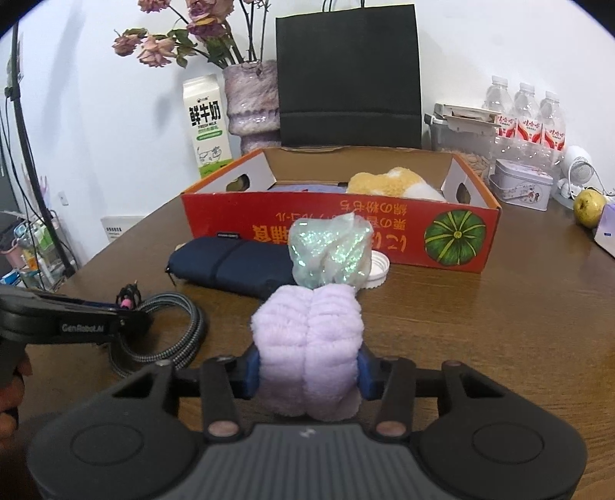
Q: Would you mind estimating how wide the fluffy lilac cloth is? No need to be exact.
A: Approx. 4cm
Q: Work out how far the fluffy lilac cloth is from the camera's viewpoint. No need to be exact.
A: Approx. 12cm
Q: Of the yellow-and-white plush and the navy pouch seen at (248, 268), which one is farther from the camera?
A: The yellow-and-white plush
